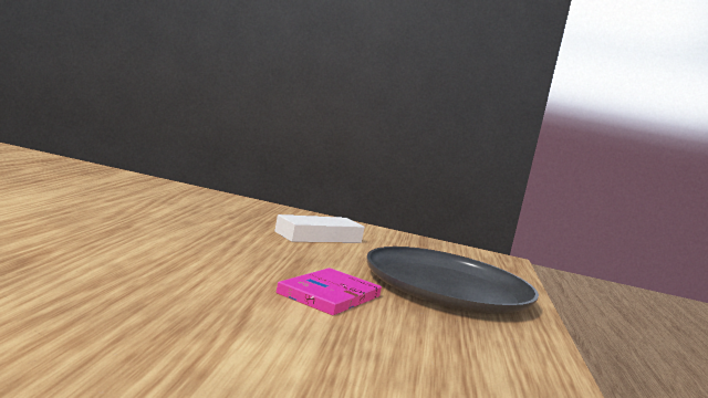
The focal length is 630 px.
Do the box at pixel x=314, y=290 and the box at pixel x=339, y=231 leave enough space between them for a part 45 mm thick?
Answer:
Yes
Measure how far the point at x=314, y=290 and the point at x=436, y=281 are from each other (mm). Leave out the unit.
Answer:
139
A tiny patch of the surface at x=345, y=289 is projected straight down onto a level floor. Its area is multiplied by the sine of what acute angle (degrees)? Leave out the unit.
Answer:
90
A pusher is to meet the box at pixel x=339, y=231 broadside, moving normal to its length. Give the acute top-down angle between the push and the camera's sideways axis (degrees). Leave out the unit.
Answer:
52
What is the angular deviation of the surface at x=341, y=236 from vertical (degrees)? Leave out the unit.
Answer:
1
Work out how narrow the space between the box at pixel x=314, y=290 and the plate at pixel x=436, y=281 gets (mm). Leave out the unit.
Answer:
11
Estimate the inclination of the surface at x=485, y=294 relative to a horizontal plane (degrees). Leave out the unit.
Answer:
0
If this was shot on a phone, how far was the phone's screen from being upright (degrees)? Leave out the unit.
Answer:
9
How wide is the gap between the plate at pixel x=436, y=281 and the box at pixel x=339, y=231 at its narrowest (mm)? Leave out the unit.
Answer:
56
